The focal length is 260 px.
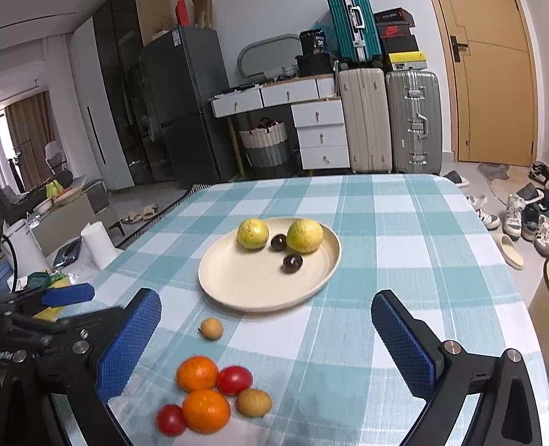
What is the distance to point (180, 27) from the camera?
52.67 inches

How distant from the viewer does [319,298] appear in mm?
260

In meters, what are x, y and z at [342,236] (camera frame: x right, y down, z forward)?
(0.096, 0.019, 0.352)

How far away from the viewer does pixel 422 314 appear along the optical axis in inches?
8.13

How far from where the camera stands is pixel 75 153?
221.8 cm

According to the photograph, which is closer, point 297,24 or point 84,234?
point 84,234

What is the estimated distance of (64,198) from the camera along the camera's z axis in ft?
2.77

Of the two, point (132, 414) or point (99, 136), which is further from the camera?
point (99, 136)

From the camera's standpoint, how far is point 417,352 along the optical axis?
65mm

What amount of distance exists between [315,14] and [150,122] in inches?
64.59

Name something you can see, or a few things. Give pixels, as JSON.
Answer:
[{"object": "plate", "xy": [332, 263]}]

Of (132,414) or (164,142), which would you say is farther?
(164,142)

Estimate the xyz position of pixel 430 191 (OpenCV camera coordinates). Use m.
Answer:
(0.294, -0.059, 0.415)

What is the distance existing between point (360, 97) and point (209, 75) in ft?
3.70

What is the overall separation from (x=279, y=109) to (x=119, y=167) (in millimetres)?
1893

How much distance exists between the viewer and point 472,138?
1.49 m

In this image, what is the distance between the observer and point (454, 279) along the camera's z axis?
9.11 inches

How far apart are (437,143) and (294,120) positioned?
0.88 m
